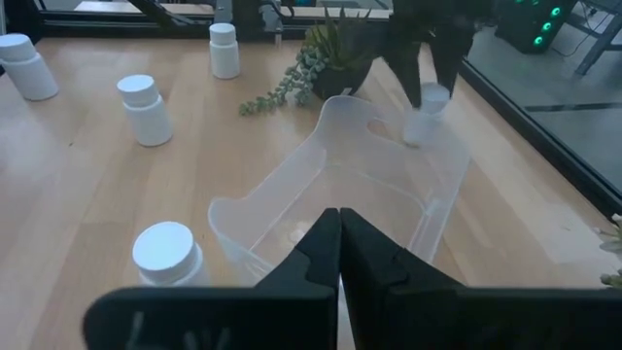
Operator: Guess how far the surface at (x=218, y=58) is from the lens. I need it in mm. Tell me briefly.
Robot: Around 460 mm.
Operator: Quick one: the surface at (x=198, y=206) or the surface at (x=537, y=146), which is farther out from the camera? Answer in a sentence.
Robot: That's the surface at (x=537, y=146).
Operator: Checking: how far is the surface at (x=570, y=238) from my camera right now in mm? Answer in a sentence.
Robot: It's 312 mm away.
Operator: If you measured from the camera, would the surface at (x=224, y=67) or the surface at (x=249, y=248) be closer? Answer in a sentence.
Robot: I'd say the surface at (x=249, y=248).
Operator: Tell me how far into the scene the surface at (x=518, y=159) sits, measured from the camera. I need it in mm. Answer in a sentence.
Robot: The camera is 396 mm from the surface at (x=518, y=159).
Operator: I'm wondering how far the surface at (x=537, y=146) is from the surface at (x=218, y=58). I need it in mm. Answer in a sentence.
Robot: They're about 455 mm apart.
Operator: I need the actual distance from the surface at (x=518, y=159) to the surface at (x=249, y=248), not the on-screen one. I need it in mm. Tell me briefly.
Robot: roughly 348 mm
